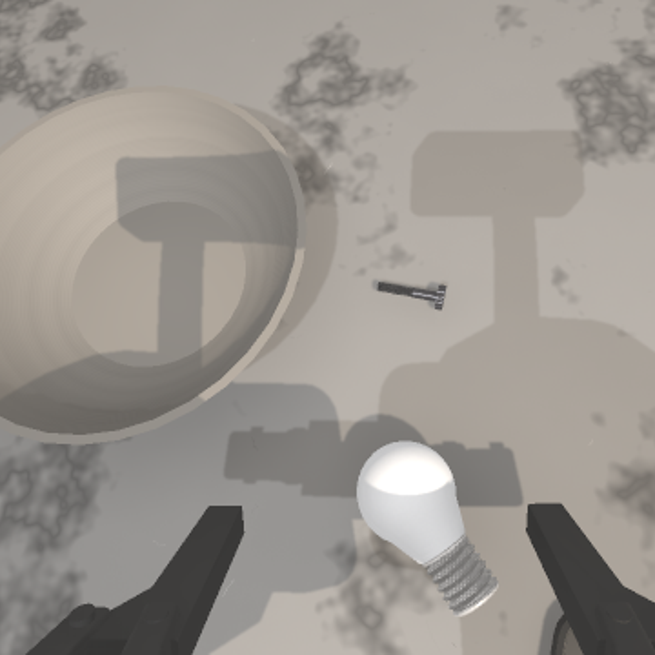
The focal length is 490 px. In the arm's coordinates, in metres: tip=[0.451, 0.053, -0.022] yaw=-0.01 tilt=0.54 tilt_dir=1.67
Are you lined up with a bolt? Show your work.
Bolt: pixel (415, 293)
Spot straight below the gripper: (384, 518)
Gap right in the image ≈ 0.011 m
Gap up in the image ≈ 0.078 m
Image right, in the arm's axes = (cos(yaw), sin(yaw)) = (cos(-0.01), sin(-0.01)) = (1.000, -0.010)
Image up, in the arm's axes = (-sin(yaw), cos(yaw)) = (0.010, 1.000)
Move = gap right · image right + gap up · image up = 0.011 · (1.000, -0.010) + 0.078 · (0.010, 1.000) = (0.012, 0.078) m
New position = tip + move = (0.451, 0.053) + (0.012, 0.078) = (0.463, 0.131) m
Distance to move = √(0.012² + 0.078²) = 0.079 m
Lined up (within 0.02 m)? 0.079 ≥ 0.02, so no
